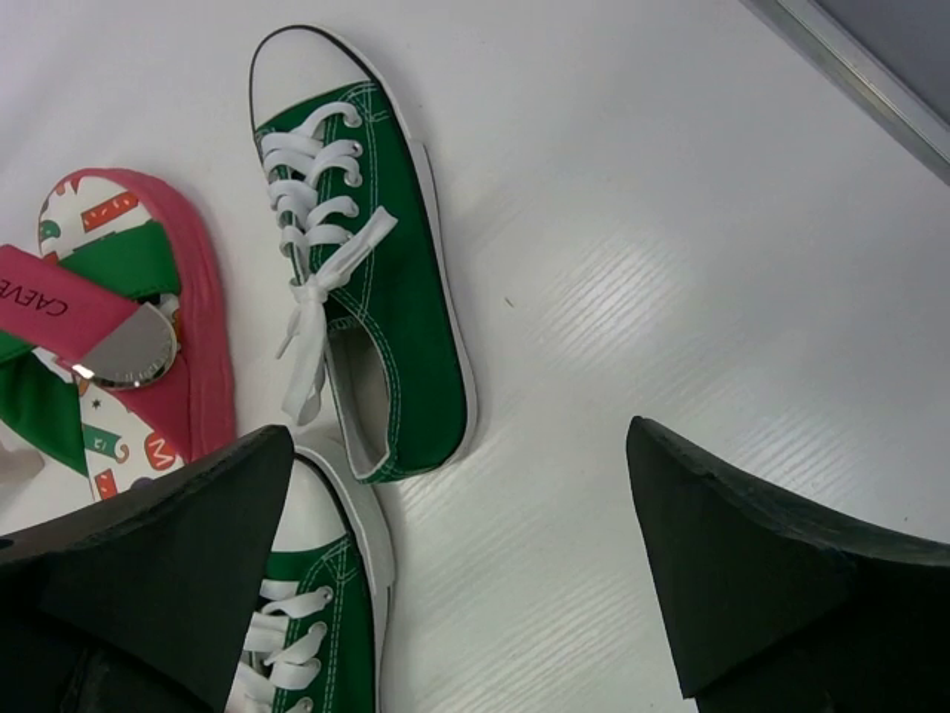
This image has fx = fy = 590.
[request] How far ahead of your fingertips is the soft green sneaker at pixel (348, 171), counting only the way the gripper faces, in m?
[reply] 0.18m
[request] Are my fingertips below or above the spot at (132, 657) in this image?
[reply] Above
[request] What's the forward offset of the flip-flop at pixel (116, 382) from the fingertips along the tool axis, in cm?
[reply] 10cm
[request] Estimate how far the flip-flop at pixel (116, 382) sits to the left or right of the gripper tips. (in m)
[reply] Left by 0.18m
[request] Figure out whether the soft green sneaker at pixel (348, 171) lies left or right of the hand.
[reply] Left
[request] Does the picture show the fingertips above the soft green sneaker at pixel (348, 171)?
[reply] No
